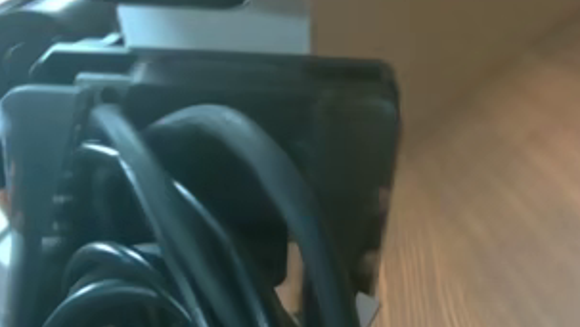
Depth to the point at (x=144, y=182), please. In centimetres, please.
roughly 9.6 centimetres
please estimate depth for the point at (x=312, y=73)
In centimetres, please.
roughly 16.5 centimetres
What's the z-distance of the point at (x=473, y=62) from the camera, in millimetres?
roughly 894 millimetres
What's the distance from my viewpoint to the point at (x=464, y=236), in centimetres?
roughly 61.2 centimetres
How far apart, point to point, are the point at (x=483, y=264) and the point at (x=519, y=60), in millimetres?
roughly 417 millimetres
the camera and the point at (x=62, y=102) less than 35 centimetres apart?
yep
